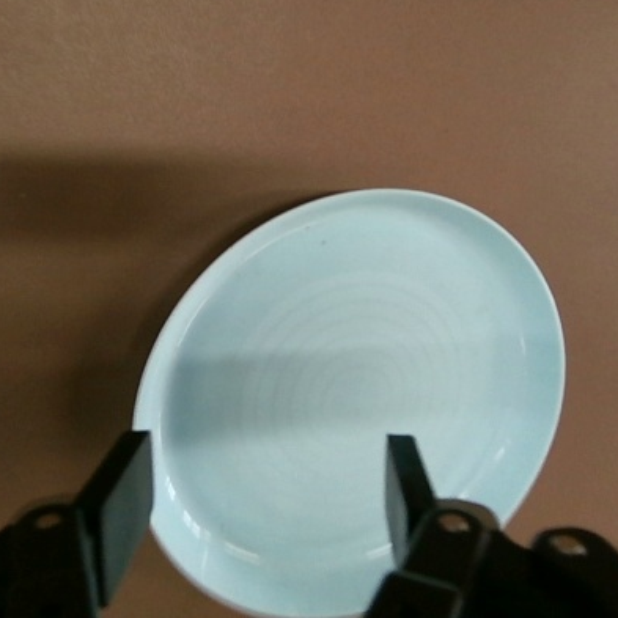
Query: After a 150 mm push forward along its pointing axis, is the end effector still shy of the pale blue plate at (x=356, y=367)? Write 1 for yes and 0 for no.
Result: 0
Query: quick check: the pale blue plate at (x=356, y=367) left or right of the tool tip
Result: Right.
